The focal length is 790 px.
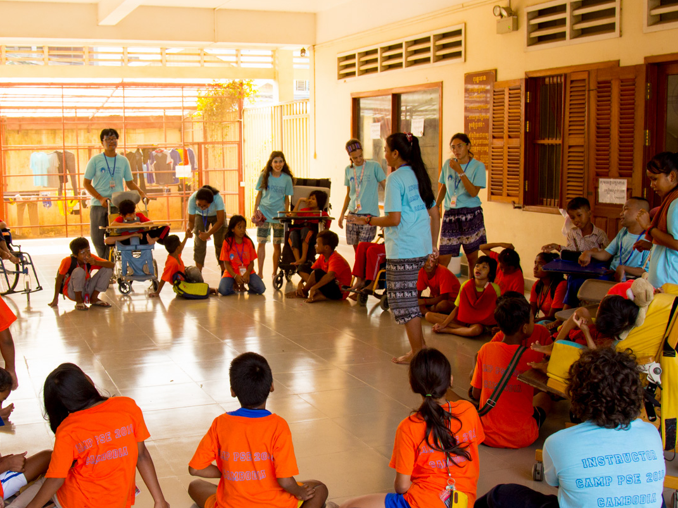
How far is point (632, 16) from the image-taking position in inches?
281

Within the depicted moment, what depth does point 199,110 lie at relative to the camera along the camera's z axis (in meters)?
15.7

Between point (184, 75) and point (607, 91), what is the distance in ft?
29.4

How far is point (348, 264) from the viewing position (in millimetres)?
8124

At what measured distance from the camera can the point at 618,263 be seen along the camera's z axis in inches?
210

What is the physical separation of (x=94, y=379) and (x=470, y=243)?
381 centimetres

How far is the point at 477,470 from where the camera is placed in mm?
3064

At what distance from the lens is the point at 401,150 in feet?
17.4

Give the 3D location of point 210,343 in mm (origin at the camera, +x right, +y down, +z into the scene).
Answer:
(-1027, 717, 6248)

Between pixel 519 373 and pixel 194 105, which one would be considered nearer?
pixel 519 373

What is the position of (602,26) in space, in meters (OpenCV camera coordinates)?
(2.39, -2.08, 7.49)

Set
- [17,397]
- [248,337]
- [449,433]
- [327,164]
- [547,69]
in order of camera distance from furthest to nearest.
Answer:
[327,164]
[547,69]
[248,337]
[17,397]
[449,433]

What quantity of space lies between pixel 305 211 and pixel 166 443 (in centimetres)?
485

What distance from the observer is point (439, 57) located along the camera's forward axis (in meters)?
9.61

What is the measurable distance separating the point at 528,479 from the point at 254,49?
11.6 meters

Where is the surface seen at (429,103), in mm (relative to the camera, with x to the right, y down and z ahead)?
(1112, -1878, 10008)

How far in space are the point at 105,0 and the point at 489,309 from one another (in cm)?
740

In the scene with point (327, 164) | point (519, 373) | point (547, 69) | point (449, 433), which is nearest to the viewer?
point (449, 433)

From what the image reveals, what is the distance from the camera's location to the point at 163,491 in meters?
3.48

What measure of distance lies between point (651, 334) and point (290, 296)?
505 cm

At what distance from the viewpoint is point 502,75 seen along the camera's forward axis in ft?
28.3

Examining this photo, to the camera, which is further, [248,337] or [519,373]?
[248,337]

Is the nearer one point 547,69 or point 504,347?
point 504,347
